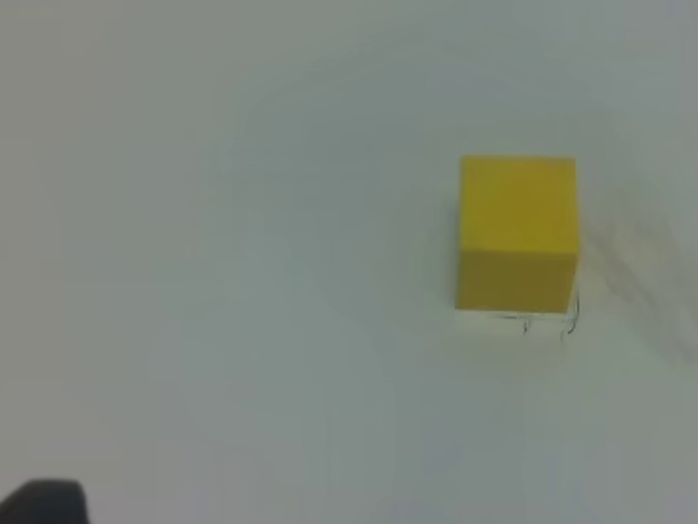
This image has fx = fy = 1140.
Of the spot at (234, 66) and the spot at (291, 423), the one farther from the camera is the spot at (234, 66).
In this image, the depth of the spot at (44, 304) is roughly 41.4 centimeters.
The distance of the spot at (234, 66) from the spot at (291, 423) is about 16.1 centimeters.
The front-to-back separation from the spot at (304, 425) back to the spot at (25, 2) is 11.2 centimeters.
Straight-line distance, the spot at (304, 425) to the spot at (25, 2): 23.3 centimeters.
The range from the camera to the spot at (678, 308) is 39.8 centimeters.
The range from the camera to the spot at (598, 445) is 37.3 centimeters.
